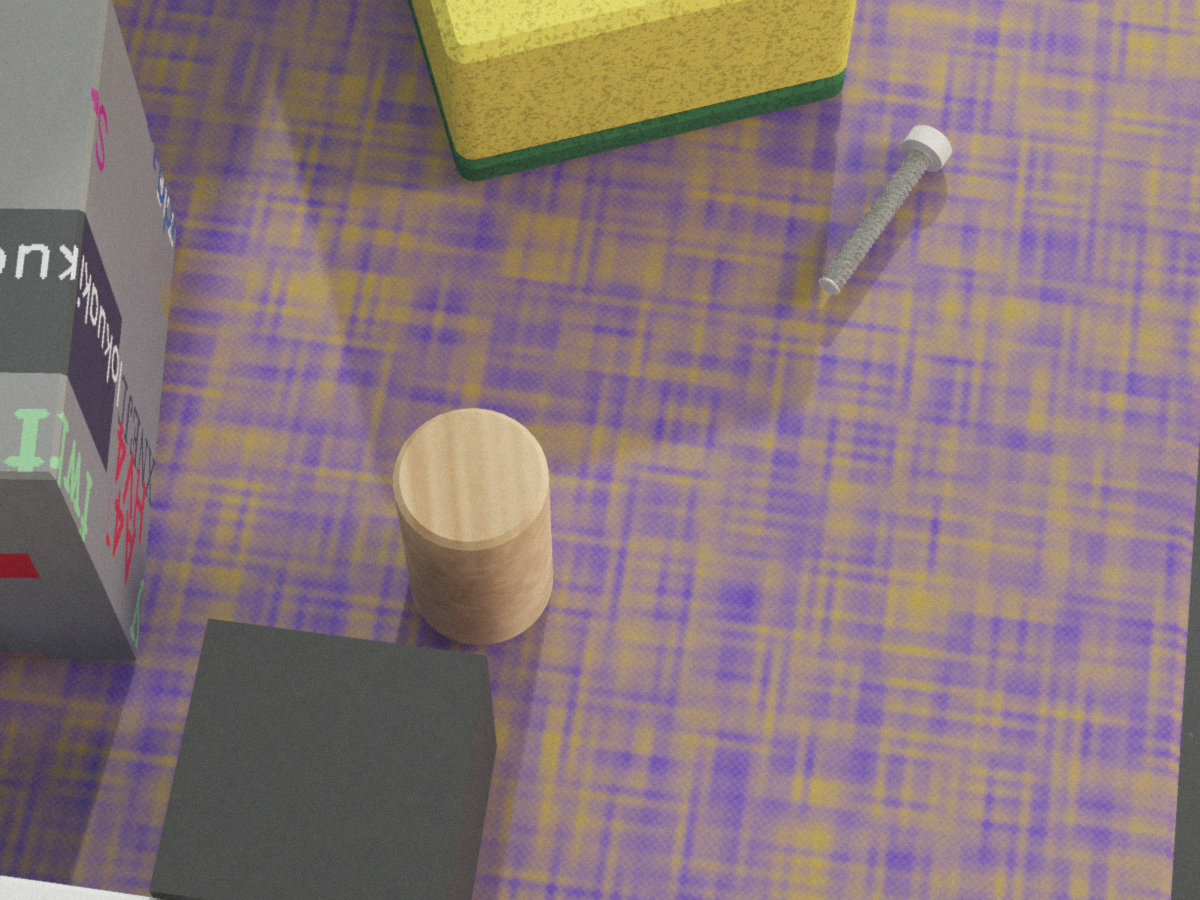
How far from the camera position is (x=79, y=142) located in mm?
373

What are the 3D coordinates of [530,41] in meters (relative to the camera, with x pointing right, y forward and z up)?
(-0.011, 0.417, 0.063)

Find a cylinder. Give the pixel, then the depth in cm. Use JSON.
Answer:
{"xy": [475, 525], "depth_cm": 38.1}

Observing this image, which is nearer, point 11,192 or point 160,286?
point 11,192

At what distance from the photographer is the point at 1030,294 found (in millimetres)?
441

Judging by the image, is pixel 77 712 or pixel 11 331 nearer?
pixel 11 331

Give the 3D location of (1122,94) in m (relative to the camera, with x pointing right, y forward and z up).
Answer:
(0.088, 0.457, 0.060)

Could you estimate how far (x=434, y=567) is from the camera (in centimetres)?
39.0

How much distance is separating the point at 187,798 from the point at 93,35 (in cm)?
10.7

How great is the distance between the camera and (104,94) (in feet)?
1.254

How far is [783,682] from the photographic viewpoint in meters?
0.413

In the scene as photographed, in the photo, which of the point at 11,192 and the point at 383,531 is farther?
the point at 383,531

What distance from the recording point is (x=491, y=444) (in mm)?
387

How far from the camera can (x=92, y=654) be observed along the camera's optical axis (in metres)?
0.412

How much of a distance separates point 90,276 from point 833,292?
0.410 ft

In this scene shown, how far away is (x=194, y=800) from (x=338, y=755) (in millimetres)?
20

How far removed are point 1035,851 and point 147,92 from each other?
0.631 ft

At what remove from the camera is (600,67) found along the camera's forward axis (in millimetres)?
428
